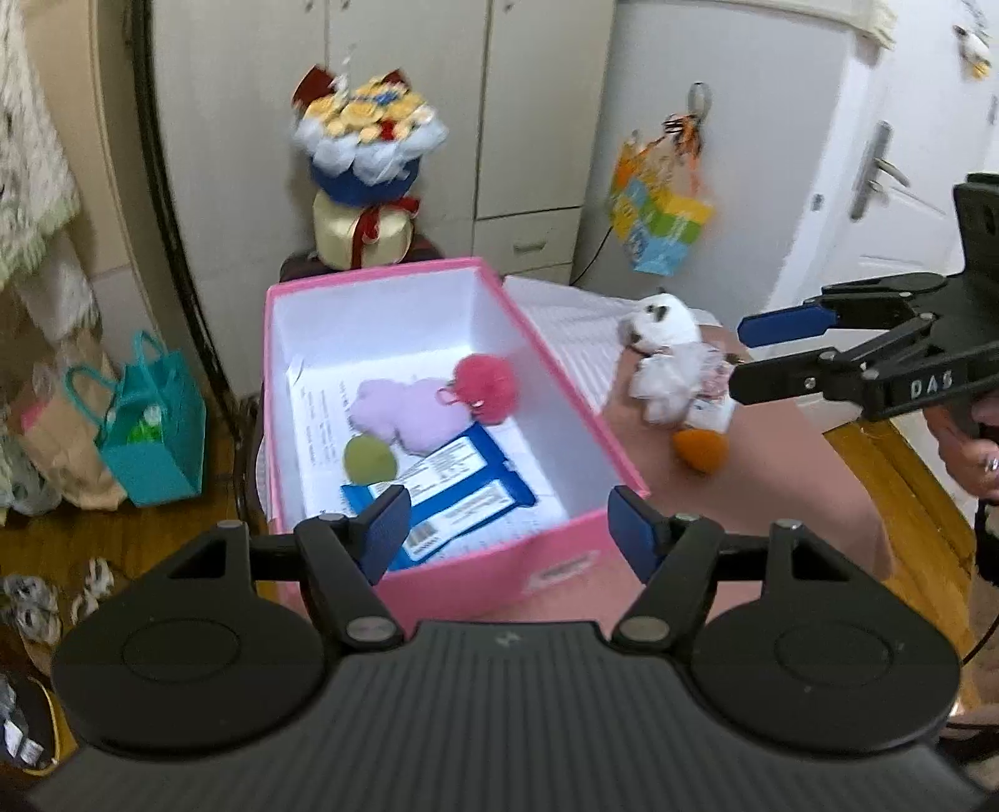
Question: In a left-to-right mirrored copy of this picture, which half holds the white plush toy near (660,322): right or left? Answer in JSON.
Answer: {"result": "left"}

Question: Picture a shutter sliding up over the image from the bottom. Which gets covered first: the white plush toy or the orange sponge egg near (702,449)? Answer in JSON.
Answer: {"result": "the orange sponge egg"}

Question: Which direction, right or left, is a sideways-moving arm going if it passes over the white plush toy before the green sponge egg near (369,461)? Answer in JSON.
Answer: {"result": "left"}

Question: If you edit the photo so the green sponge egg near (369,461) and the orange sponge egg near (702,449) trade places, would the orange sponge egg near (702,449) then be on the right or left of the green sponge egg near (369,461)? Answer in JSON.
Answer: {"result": "left"}

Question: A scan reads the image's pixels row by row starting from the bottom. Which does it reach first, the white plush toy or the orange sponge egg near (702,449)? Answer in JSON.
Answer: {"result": "the orange sponge egg"}

